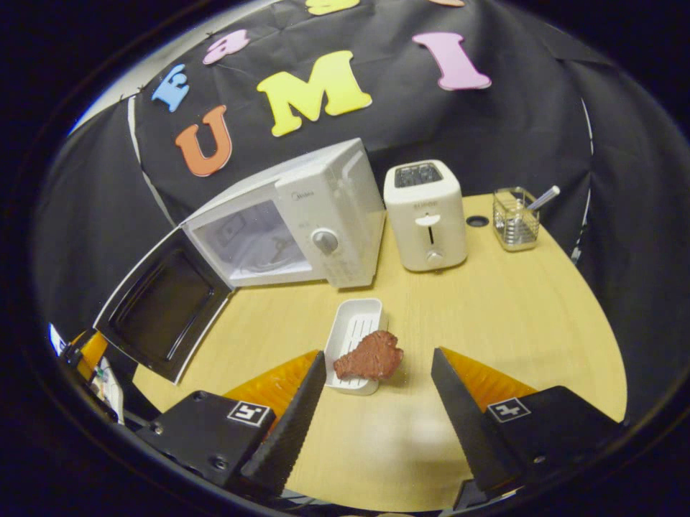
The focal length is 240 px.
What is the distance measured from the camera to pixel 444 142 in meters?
0.560

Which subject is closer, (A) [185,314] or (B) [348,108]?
(A) [185,314]

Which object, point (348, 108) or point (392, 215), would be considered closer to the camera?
point (392, 215)

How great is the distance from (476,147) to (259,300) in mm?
761

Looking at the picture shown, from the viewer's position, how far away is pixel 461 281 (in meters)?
0.340

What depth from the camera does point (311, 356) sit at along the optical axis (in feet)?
0.439

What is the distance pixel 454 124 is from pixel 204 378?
3.104 ft

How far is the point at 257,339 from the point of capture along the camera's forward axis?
1.268 feet

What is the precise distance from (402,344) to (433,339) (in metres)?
0.042

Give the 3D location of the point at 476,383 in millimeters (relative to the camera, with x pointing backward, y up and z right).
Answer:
(-83, -70, 62)

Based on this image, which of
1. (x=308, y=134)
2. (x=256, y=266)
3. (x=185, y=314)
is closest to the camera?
(x=185, y=314)

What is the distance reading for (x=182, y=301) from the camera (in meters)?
0.420

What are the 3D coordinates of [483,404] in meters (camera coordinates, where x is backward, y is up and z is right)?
(-0.065, -0.070, 0.056)

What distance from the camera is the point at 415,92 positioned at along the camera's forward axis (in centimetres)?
47.9

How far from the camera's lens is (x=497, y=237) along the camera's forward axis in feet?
1.251

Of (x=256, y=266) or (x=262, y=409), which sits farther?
(x=256, y=266)

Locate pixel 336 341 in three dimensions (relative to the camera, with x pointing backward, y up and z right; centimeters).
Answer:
(-29.4, -12.7, -1.3)

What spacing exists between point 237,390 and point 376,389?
0.210 metres

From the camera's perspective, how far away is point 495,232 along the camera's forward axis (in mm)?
393

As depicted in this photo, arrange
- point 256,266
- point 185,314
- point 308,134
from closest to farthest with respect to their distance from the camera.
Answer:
1. point 185,314
2. point 256,266
3. point 308,134

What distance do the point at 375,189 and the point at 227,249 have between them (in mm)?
412

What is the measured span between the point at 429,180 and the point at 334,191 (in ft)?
0.601

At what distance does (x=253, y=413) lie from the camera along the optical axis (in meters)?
0.064
